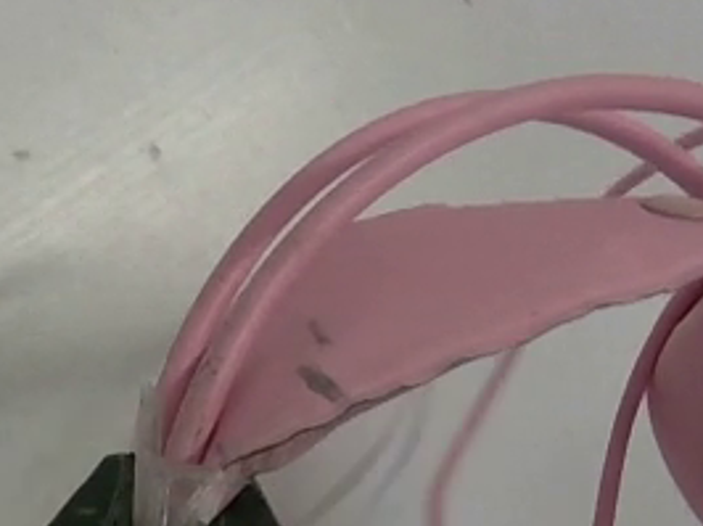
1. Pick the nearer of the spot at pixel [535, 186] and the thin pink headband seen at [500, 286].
The thin pink headband seen at [500, 286].
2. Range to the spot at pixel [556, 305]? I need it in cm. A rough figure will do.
14 centimeters.
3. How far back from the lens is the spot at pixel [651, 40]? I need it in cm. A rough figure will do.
43 centimeters.
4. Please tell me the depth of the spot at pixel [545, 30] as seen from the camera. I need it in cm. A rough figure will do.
40 centimeters.
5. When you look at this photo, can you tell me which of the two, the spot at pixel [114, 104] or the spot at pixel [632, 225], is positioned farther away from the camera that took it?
The spot at pixel [114, 104].
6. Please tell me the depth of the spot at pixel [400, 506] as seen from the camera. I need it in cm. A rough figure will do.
35 centimeters.
